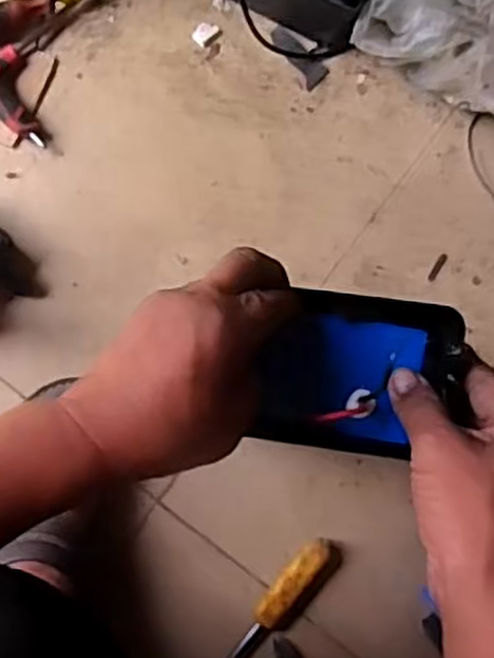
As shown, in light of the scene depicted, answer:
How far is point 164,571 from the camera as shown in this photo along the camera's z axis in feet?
2.318

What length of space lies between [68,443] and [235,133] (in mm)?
493

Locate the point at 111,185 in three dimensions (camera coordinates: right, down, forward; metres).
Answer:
(-0.135, -0.142, 0.757)

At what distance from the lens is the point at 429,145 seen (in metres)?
0.776

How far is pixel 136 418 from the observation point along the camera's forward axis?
1.197 ft

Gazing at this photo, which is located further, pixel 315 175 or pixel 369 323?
pixel 315 175

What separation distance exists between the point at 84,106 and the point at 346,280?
31.4cm

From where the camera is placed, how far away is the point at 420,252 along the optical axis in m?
0.765

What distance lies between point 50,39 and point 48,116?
0.269ft

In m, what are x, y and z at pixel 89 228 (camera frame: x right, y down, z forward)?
(-0.156, -0.099, 0.751)

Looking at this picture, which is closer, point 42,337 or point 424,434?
point 424,434

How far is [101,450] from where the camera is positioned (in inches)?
14.14

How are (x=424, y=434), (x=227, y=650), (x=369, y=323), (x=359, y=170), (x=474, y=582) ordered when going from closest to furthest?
(x=474, y=582) < (x=424, y=434) < (x=369, y=323) < (x=227, y=650) < (x=359, y=170)

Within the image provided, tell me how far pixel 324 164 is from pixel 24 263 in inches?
12.27

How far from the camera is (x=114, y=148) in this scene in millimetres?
761

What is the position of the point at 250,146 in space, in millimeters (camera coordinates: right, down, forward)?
(3, -181, 774)

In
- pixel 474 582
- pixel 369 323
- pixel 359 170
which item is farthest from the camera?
pixel 359 170

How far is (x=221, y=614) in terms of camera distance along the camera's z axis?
0.706 meters

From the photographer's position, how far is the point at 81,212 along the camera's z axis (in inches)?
29.66

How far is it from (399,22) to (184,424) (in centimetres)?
51.7

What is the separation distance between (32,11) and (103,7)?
0.244 feet

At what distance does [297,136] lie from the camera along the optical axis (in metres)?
0.777

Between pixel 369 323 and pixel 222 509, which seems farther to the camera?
pixel 222 509
